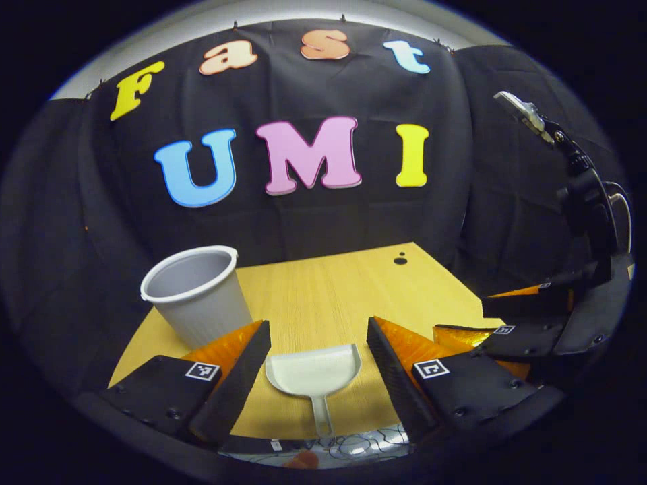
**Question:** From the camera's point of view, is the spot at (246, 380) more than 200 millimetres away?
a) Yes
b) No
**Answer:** b

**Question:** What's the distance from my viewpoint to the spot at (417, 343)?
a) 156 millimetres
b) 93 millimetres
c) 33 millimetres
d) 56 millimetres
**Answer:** b

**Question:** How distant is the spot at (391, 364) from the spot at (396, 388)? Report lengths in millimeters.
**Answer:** 16 millimetres.

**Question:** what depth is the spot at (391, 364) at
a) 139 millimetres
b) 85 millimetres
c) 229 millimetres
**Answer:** b

